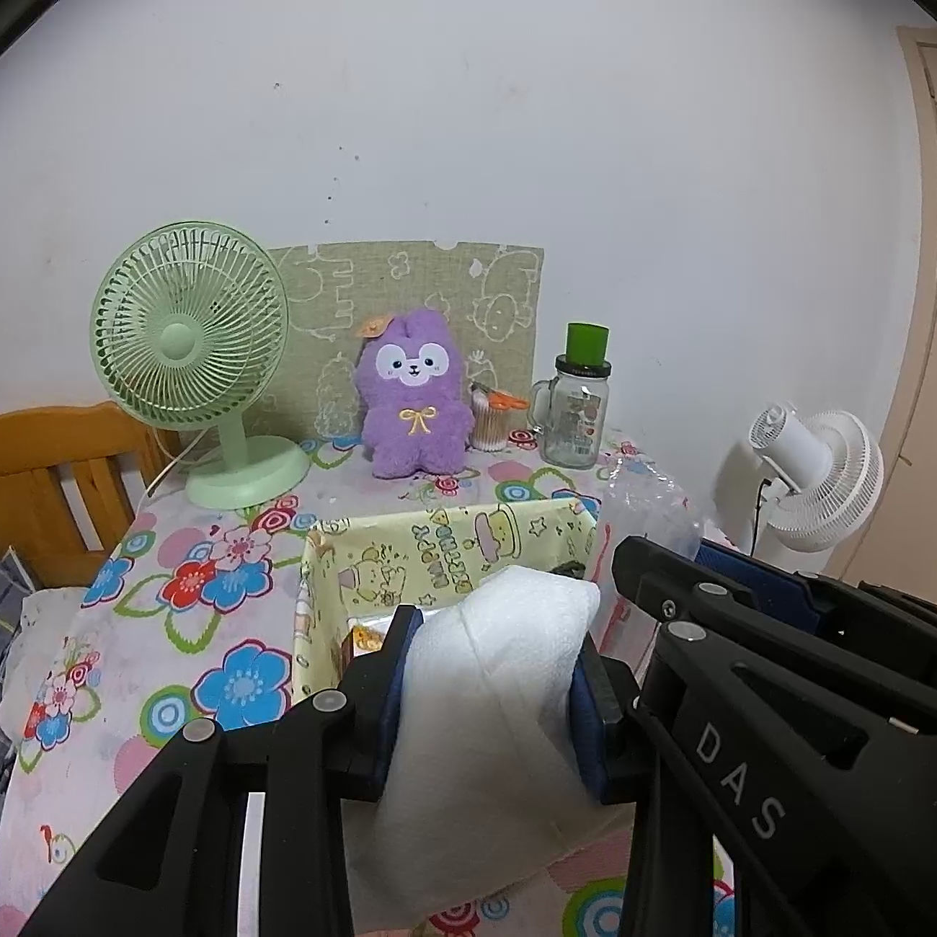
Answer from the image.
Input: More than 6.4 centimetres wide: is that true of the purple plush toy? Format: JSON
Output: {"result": true}
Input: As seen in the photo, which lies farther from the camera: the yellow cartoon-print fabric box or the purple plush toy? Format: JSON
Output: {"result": "purple plush toy"}
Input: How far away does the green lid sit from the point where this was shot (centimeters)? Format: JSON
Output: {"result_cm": 50.0}
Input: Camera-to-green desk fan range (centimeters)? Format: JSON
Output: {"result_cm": 30.4}
